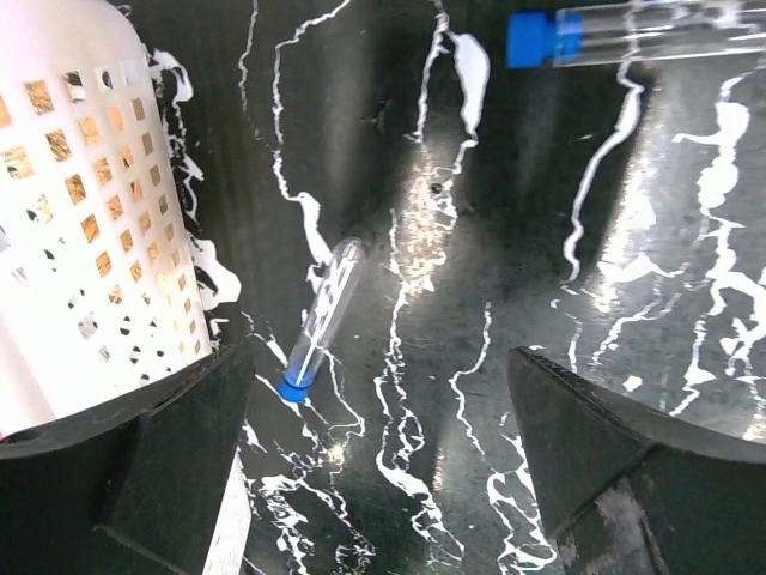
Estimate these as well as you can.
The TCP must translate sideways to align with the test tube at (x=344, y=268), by 1.4 cm left.
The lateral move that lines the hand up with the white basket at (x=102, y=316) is 8.7 cm left.
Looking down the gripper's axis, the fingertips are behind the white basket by 0.6 cm.
